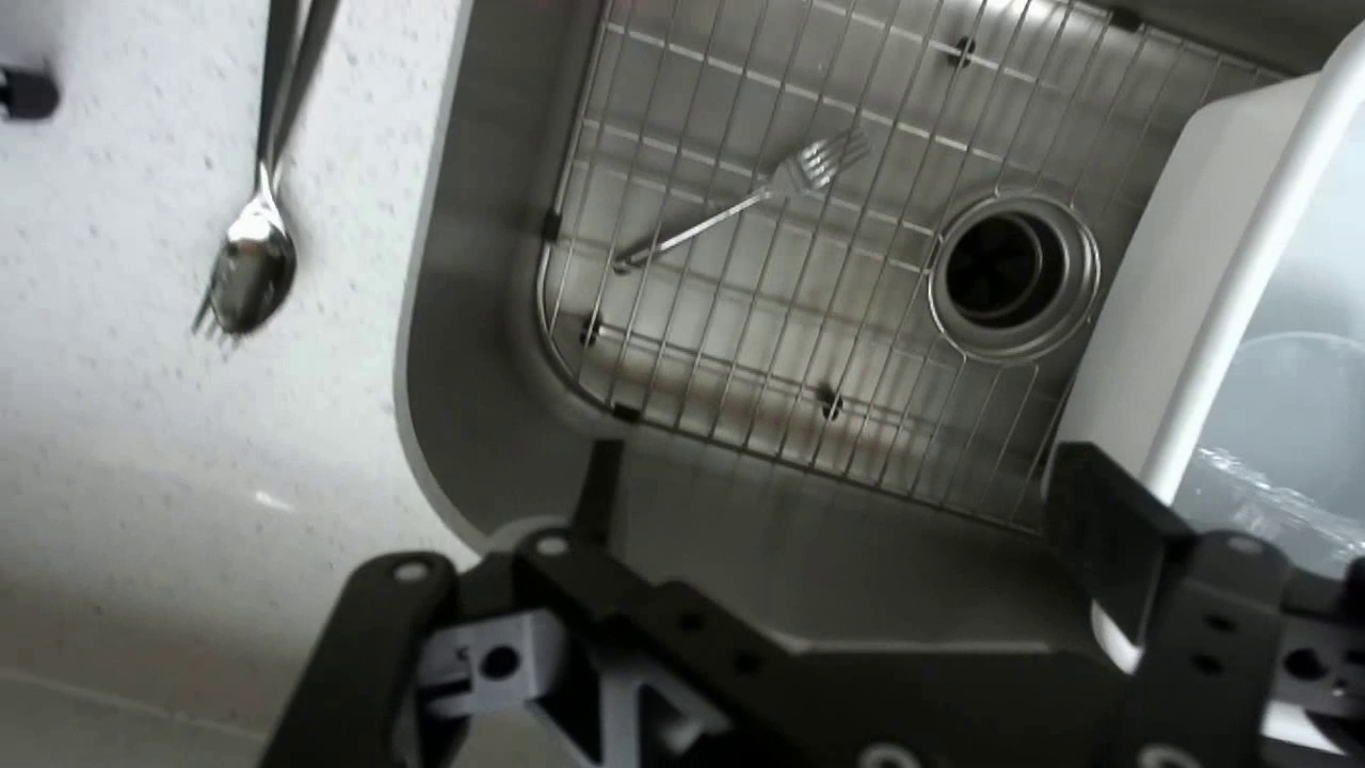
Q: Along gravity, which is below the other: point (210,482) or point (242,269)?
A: point (210,482)
